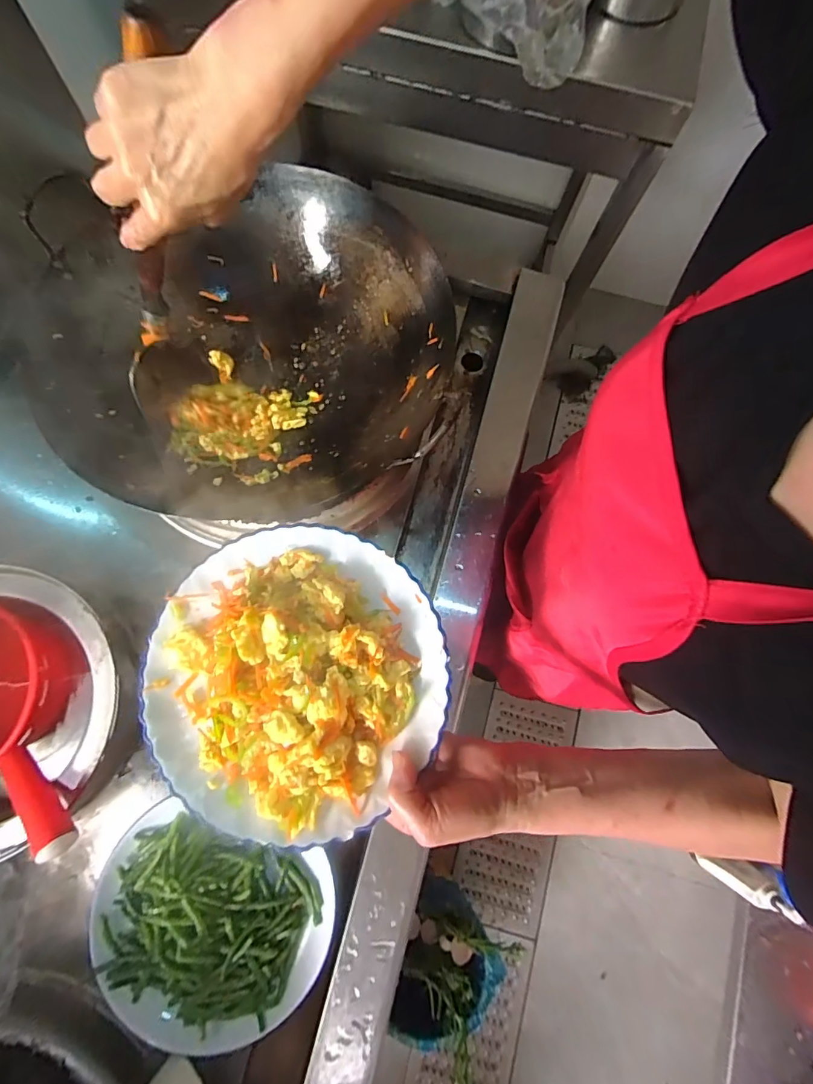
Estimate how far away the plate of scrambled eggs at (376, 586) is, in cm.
35.6
